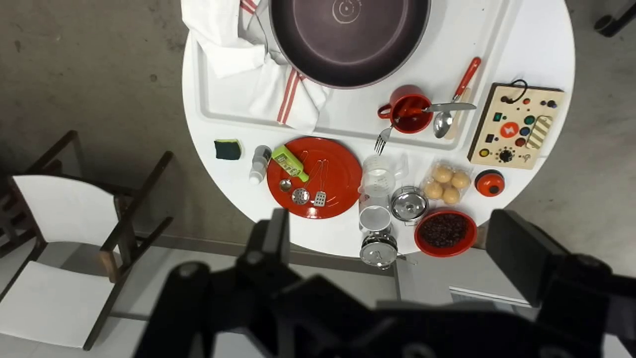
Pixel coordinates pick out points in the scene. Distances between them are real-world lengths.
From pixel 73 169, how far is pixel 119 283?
77.4cm

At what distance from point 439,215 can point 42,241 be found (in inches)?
70.55

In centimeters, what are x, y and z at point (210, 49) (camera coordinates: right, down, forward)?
(-23.8, -28.9, 80.8)

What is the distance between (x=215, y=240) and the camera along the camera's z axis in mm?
2160

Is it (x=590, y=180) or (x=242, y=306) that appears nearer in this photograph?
(x=242, y=306)

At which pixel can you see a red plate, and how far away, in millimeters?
[333, 199], 982 millimeters

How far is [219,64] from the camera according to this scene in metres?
0.830

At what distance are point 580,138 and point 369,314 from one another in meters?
1.875

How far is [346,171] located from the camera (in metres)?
0.936

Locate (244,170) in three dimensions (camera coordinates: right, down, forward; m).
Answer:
(-0.202, -0.028, 0.998)

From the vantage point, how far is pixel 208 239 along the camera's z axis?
2160 millimetres

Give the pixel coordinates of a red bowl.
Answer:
(445, 215)

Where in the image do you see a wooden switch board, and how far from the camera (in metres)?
[517,124], 0.819 metres

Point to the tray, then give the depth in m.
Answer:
(343,117), 0.879 m

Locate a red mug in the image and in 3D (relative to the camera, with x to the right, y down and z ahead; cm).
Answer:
(410, 99), at (19.6, -17.3, 78.1)

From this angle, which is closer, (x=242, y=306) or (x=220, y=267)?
(x=242, y=306)

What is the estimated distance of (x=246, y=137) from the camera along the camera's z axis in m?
0.938

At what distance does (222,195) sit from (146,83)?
0.666m

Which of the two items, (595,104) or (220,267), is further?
(220,267)

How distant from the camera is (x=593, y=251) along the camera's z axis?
1.896m

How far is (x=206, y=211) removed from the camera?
2.053 metres

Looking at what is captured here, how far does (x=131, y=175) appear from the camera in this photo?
1.970 meters
